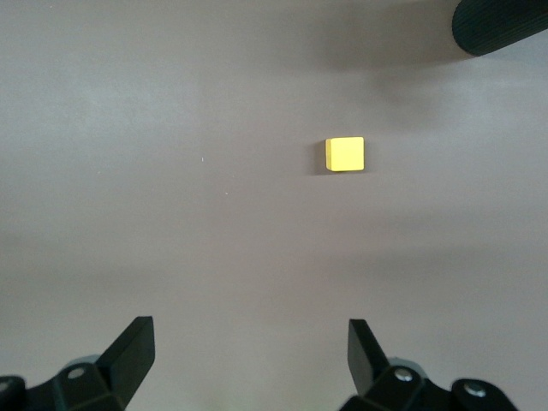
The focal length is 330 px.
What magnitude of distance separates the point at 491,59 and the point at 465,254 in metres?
0.329

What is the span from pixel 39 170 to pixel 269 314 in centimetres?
46.0

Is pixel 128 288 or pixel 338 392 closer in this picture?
pixel 128 288

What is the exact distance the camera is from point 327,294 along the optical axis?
0.596 metres

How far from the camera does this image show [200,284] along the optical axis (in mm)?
587

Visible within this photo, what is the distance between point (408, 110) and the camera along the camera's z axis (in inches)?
21.28

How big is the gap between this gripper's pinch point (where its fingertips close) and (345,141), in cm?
38.4

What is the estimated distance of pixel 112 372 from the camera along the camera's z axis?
0.374 ft

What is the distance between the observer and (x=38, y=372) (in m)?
0.611

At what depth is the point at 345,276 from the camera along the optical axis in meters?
0.591

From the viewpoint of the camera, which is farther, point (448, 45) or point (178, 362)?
point (178, 362)

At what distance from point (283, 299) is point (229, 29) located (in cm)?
45.8

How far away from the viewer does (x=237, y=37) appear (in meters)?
0.513

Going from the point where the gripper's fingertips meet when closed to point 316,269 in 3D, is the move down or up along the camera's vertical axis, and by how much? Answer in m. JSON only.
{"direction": "down", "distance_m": 0.051}

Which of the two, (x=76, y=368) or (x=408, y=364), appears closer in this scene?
(x=76, y=368)

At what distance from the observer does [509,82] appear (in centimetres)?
53.6

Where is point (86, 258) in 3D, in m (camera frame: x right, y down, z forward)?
(-0.331, 0.089, 0.573)

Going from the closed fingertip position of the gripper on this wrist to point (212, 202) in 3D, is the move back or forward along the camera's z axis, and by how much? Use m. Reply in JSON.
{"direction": "forward", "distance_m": 0.397}

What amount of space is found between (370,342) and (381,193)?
471 mm

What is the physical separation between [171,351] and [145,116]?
42.1 cm

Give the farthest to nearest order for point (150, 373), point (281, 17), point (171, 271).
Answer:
point (150, 373)
point (171, 271)
point (281, 17)

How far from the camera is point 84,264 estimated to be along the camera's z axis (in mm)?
575

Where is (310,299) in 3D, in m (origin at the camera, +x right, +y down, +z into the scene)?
(0.062, 0.167, 0.598)

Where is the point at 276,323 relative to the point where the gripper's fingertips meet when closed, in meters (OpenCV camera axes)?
(0.011, 0.153, 0.441)

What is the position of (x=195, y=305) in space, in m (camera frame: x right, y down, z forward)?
(-0.145, 0.177, 0.595)

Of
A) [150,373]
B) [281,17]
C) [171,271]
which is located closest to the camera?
[281,17]

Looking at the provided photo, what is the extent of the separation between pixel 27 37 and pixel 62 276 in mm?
390
